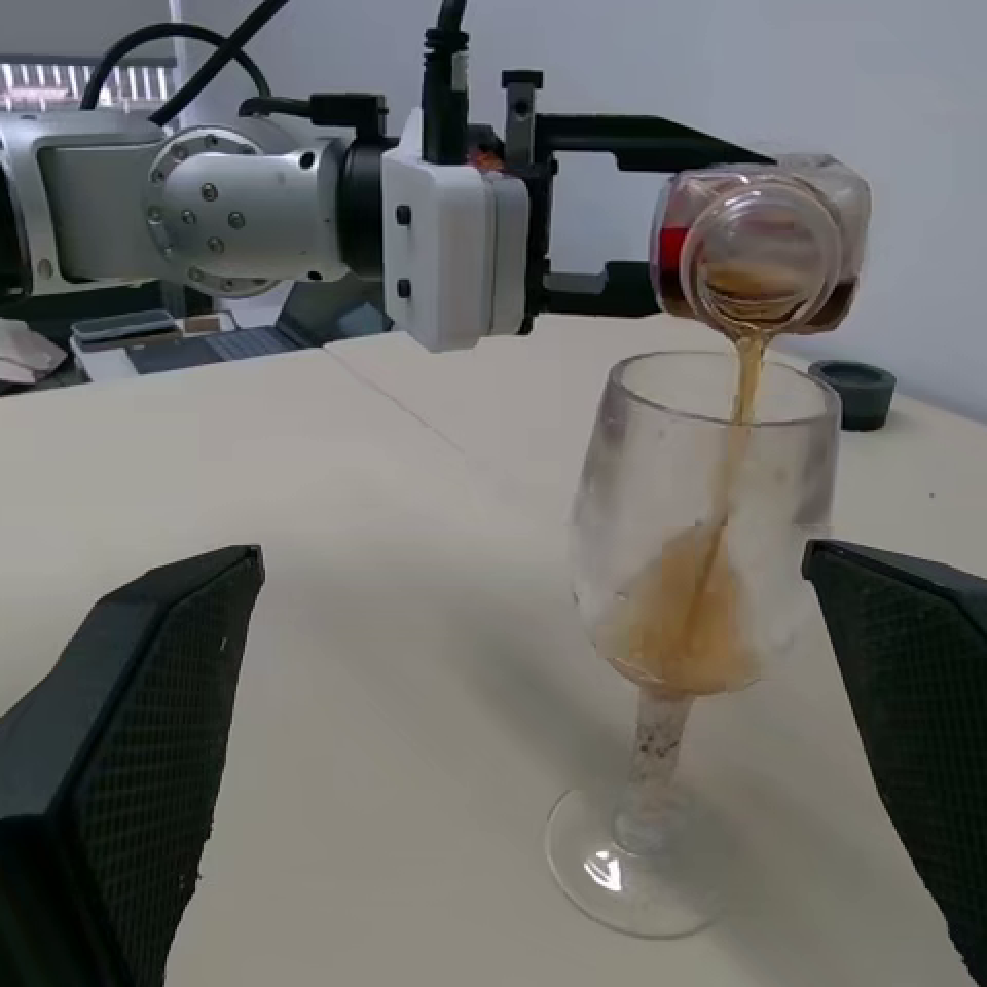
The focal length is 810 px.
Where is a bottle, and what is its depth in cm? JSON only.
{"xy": [741, 272], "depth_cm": 19.6}
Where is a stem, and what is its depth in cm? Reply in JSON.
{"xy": [644, 813], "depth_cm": 28.5}
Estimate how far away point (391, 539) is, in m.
0.477
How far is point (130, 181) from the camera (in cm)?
26.2
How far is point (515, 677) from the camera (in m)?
0.369
